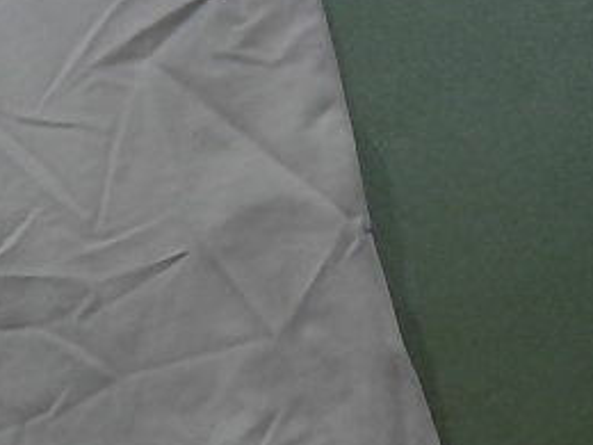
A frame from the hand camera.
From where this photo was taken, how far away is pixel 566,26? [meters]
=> 0.270 meters
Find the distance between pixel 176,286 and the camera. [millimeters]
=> 273 millimeters
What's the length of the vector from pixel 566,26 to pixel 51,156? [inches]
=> 5.6 inches
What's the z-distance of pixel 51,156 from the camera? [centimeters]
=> 29.1 centimeters
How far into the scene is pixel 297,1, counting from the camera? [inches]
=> 11.3 inches
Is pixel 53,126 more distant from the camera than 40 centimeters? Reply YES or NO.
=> NO
